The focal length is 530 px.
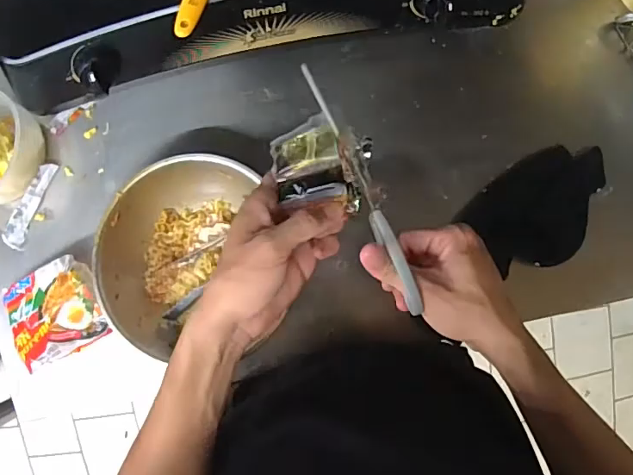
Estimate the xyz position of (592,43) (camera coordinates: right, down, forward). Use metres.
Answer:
(0.340, -0.264, 0.583)

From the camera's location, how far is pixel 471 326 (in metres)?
0.36

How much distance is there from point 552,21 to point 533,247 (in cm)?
29.8

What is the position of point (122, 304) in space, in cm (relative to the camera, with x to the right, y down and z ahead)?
(-19.2, 6.0, 49.7)

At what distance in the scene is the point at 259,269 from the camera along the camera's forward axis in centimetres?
36.5

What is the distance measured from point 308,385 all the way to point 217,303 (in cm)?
12.0

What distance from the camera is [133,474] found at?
1.165ft

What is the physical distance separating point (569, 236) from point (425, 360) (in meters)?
0.24

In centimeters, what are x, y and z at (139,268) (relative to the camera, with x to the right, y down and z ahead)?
(-18.3, 2.7, 52.6)

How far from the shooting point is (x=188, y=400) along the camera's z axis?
0.36 meters

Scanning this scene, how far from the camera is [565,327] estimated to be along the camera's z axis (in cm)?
134.2

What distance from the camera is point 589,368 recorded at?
131.1 centimetres

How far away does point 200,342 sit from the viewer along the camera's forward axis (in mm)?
367

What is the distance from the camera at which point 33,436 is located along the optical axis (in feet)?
4.15

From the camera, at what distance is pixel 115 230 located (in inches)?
19.57
